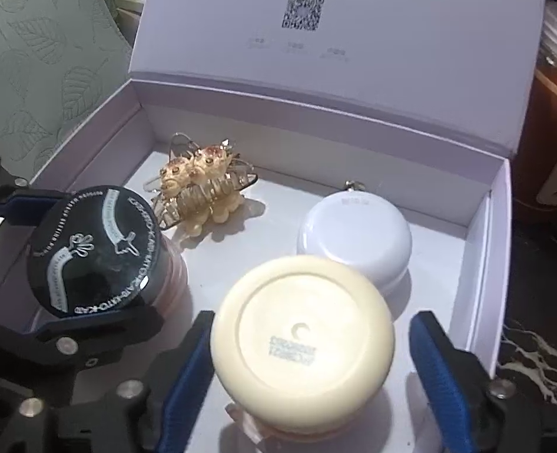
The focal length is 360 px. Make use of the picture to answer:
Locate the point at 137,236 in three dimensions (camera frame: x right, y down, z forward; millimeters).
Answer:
(-60, 4, 146)

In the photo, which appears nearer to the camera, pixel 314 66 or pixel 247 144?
pixel 314 66

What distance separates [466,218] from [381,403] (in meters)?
0.104

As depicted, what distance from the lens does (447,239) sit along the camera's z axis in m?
0.176

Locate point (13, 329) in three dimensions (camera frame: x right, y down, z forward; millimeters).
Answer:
(-156, 59, 163)

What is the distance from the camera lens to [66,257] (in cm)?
13.7

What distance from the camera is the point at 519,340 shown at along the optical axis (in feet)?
0.471

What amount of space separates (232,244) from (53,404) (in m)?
0.123

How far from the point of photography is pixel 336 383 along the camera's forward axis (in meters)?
0.085

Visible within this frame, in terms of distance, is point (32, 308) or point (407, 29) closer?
point (407, 29)

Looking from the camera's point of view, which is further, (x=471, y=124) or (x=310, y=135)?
(x=310, y=135)

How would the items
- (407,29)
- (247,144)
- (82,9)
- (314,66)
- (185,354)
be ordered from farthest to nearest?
1. (82,9)
2. (247,144)
3. (314,66)
4. (407,29)
5. (185,354)

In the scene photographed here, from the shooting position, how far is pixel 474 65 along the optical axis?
12.8 cm

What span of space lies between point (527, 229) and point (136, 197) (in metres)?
0.213

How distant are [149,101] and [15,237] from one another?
117 millimetres

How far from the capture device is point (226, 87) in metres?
0.179

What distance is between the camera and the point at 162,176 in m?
0.173

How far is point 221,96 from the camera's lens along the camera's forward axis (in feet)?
0.602

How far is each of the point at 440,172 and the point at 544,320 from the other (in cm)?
9.7

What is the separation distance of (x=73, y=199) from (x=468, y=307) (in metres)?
0.182

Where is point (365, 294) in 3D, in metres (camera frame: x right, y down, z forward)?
(0.024, 0.019, 0.098)

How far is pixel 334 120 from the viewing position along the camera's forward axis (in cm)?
16.4

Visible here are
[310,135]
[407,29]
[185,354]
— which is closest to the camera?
[185,354]
